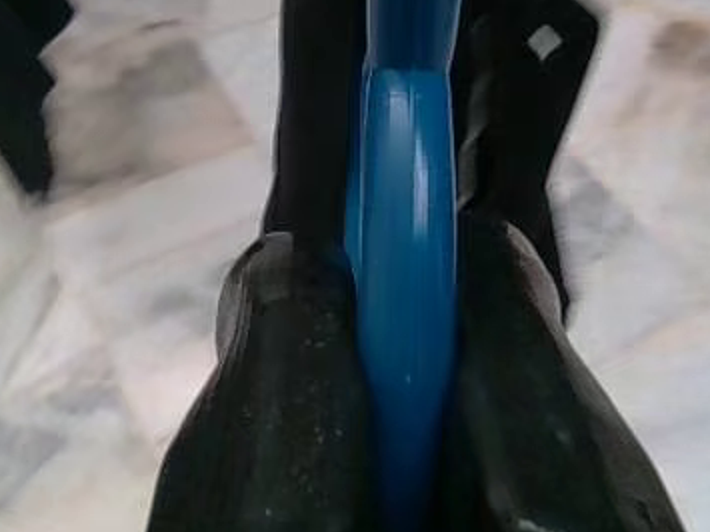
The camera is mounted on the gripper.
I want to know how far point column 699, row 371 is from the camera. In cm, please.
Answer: 82cm.
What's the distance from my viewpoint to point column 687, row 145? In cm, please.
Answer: 94cm.
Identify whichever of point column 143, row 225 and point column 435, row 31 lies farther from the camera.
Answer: Point column 143, row 225.
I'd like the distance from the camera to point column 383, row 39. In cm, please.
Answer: 8cm.
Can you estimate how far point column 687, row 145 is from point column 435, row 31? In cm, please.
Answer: 94cm.
